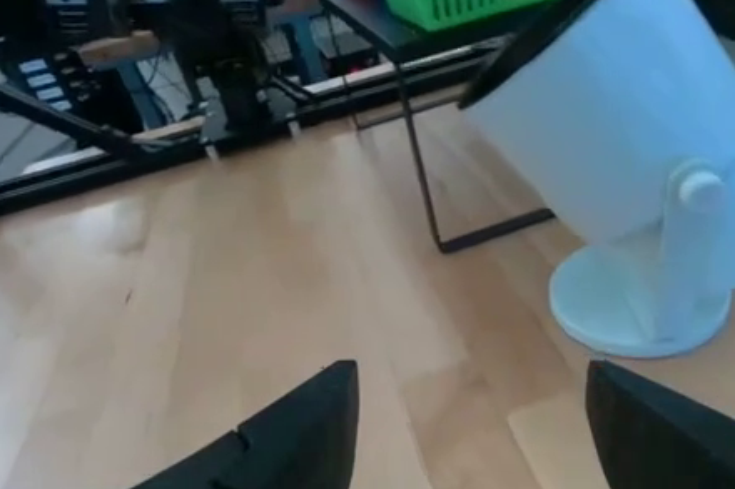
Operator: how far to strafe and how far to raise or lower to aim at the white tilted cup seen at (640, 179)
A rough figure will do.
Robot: 8 centimeters right and 2 centimeters up, roughly.
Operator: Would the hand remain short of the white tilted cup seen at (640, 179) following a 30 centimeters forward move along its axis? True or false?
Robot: false
